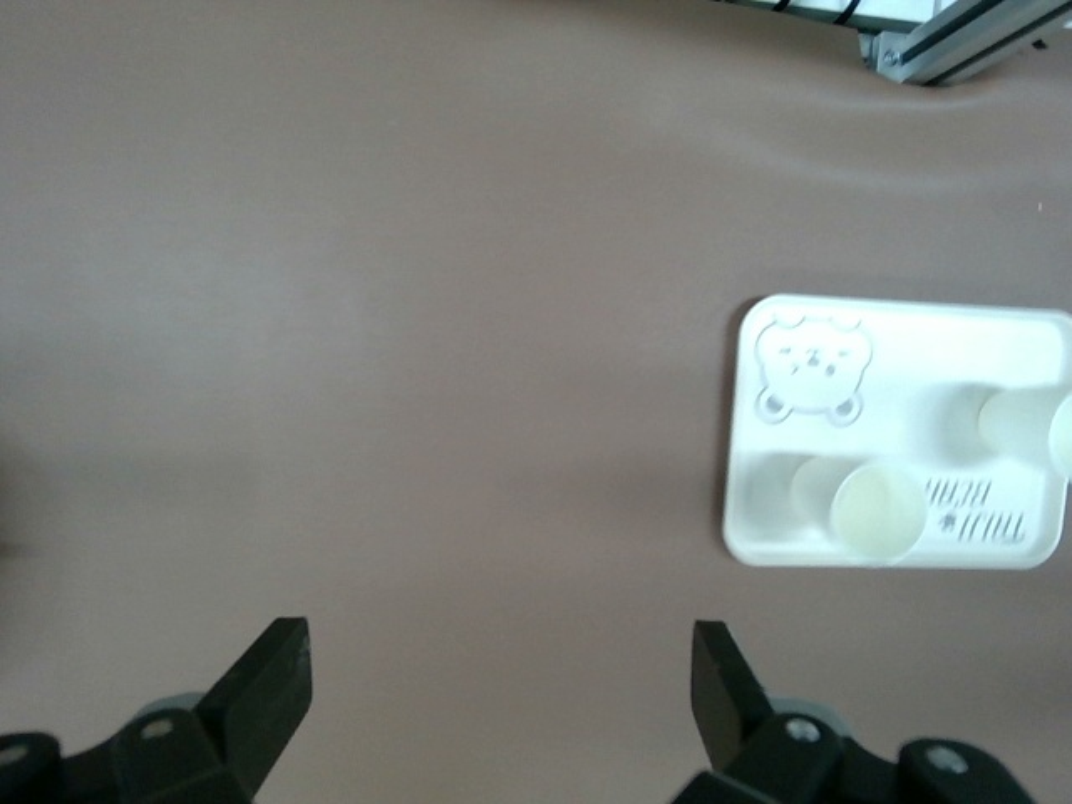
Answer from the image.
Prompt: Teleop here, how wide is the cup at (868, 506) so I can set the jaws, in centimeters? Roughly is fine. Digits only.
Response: 7

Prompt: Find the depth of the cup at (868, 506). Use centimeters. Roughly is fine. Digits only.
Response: 48

